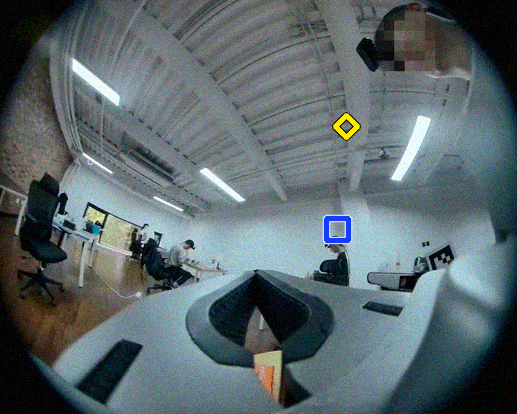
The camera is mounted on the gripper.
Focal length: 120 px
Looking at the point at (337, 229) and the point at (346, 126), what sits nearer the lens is the point at (346, 126).
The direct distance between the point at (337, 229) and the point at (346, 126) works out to 1.89 m.
